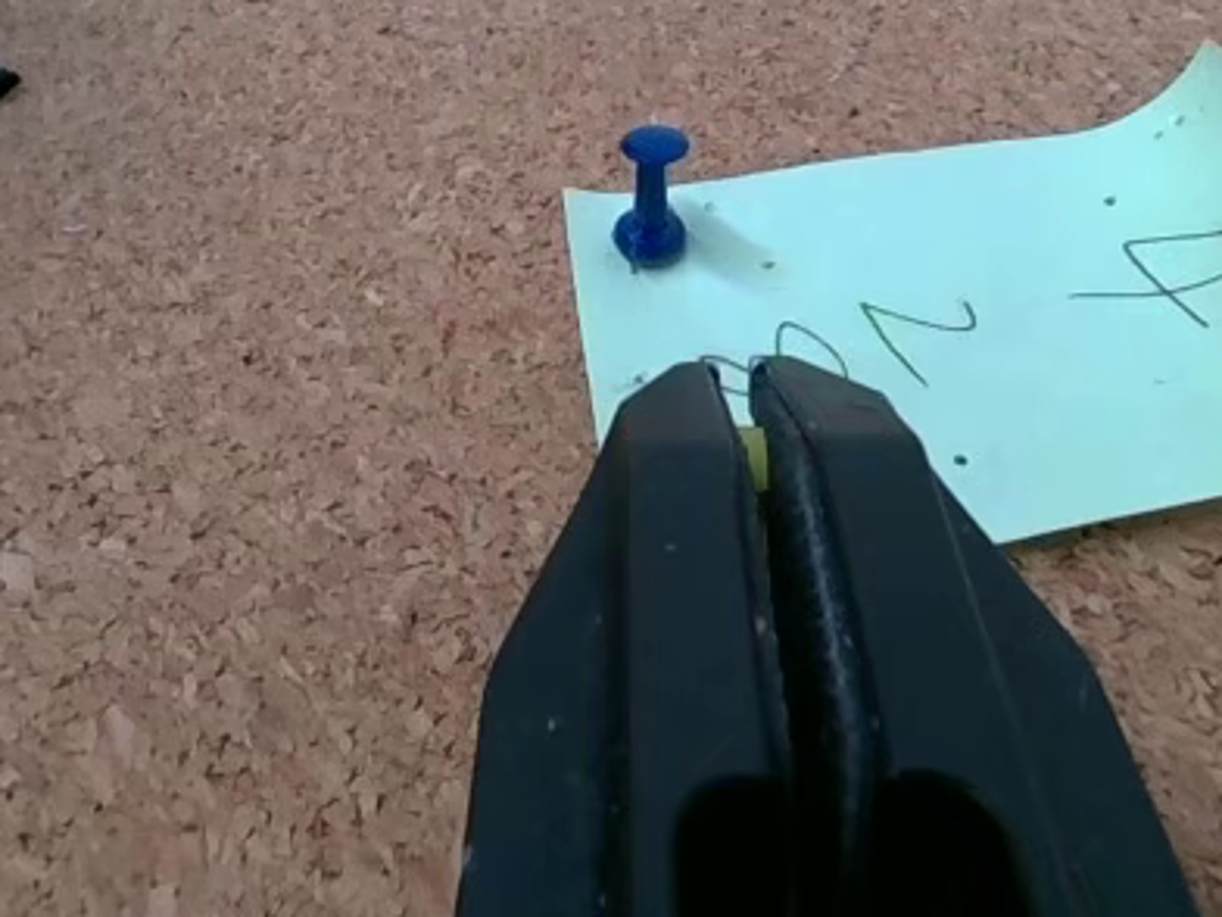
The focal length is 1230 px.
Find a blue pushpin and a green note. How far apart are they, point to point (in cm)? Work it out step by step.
Blue pushpin: pixel (649, 191), depth ~ 12.4 cm
Green note: pixel (1005, 338), depth ~ 11.7 cm
Difference across the image ~ 3.7 cm
Depth difference = 12.4 - 11.7 = 0.7 cm
Total distance = sqrt(difference across the image**2 + depth difference**2) = sqrt(3.7**2 + 0.7**2) = 3.8 cm
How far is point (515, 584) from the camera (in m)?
0.10
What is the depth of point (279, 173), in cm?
14.2
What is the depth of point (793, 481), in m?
0.08
